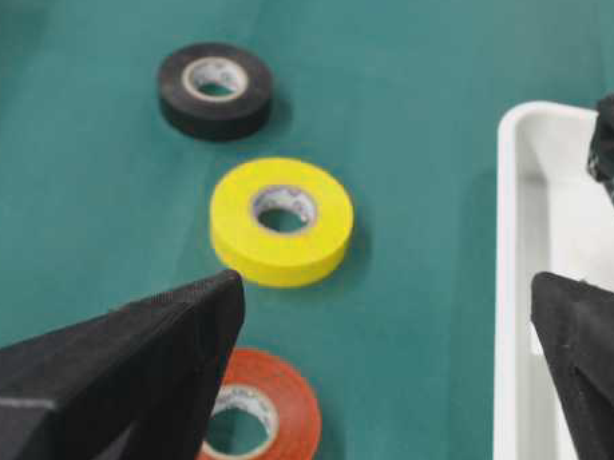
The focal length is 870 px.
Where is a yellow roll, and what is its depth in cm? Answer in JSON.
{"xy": [272, 258], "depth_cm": 43.4}
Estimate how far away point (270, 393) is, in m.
0.388
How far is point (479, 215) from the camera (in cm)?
50.4
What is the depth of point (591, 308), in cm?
12.3
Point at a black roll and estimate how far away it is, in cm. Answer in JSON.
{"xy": [230, 108], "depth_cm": 49.4}
